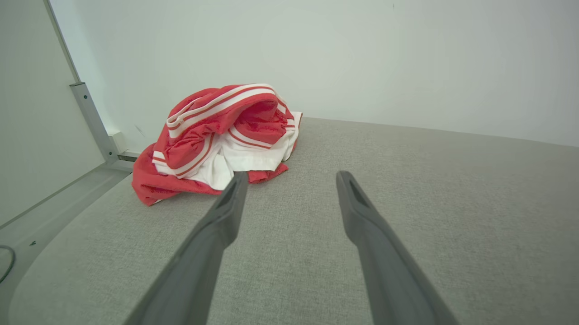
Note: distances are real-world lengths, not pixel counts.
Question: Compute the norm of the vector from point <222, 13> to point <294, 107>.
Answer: 33.0 cm.

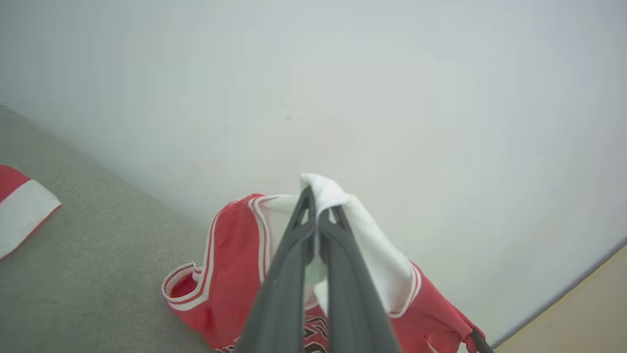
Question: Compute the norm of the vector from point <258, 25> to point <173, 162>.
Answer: 35.0 cm.

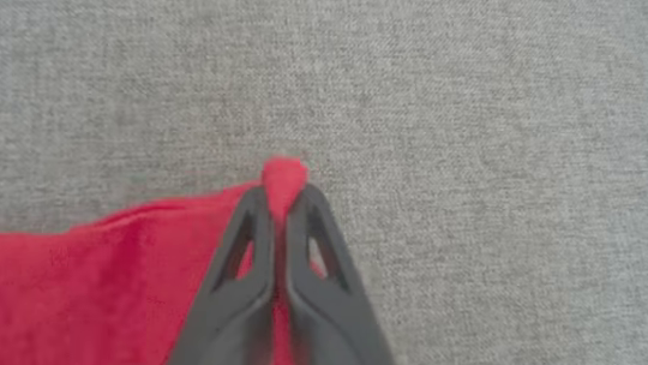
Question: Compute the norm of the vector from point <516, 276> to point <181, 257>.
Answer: 7.9 cm.

